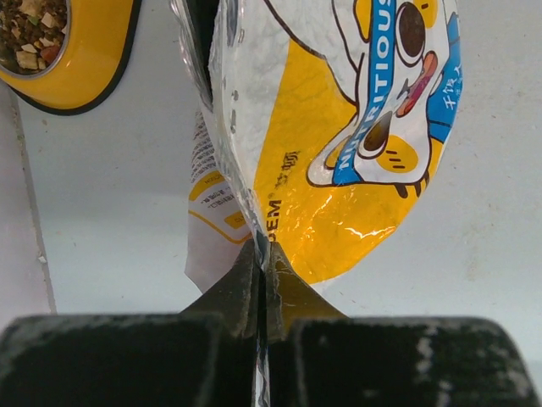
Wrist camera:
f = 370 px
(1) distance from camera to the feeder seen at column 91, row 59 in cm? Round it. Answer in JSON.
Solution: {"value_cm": 39}
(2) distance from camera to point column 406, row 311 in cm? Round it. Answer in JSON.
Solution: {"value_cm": 38}
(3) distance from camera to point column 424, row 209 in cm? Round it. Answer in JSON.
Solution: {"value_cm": 35}
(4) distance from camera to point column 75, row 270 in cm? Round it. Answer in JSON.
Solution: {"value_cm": 50}
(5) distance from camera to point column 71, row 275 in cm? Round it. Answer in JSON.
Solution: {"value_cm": 51}
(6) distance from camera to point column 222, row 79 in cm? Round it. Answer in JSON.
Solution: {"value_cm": 10}
